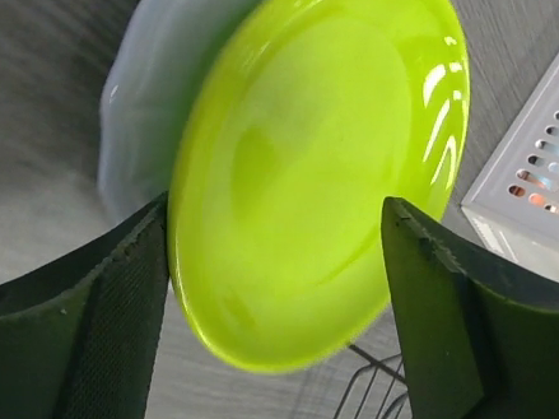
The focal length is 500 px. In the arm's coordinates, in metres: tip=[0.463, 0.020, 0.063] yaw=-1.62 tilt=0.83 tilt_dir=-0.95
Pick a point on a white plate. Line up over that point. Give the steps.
White plate: pixel (173, 26)
Spot straight below the gripper: (241, 179)
Offset right in the picture ~ -0.021 m
Offset up in the picture ~ 0.052 m
Picture right, in the arm's axes = (cos(yaw), sin(yaw)) = (cos(-1.62), sin(-1.62)) = (-0.049, -0.999)
Picture up, in the arm's axes = (-sin(yaw), cos(yaw)) = (0.999, -0.049)
Move = offset right * picture right + offset up * picture up = -0.021 * (-0.049, -0.999) + 0.052 * (0.999, -0.049) = (0.053, 0.018) m
New position = tip + move = (0.463, 0.020) + (0.053, 0.018) = (0.516, 0.038) m
Length of the move = sqrt(0.053**2 + 0.018**2) = 0.056 m
Lined up before the move (within 0.02 m)? 0.056 >= 0.02, so no
